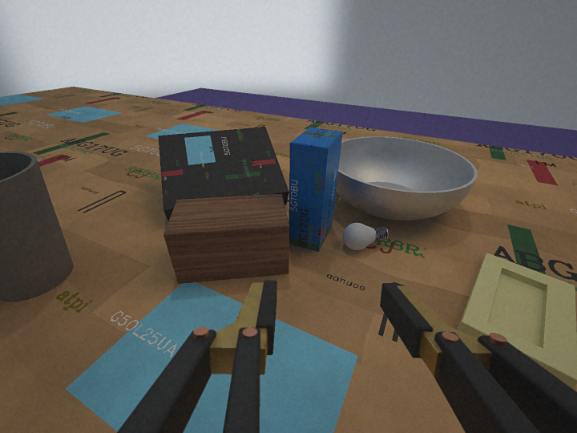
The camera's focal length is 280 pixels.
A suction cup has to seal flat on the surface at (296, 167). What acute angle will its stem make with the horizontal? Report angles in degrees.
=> About 0 deg.
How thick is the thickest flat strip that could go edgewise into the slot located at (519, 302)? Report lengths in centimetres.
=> About 3.3 cm.
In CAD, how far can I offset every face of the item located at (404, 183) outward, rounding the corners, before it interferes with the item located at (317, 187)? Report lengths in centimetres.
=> About 1.7 cm.
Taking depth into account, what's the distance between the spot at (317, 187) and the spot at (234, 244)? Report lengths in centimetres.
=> About 8.5 cm.
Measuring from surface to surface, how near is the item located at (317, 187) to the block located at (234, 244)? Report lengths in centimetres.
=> About 0.6 cm.
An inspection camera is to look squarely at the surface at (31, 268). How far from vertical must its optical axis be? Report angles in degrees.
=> About 83 deg.
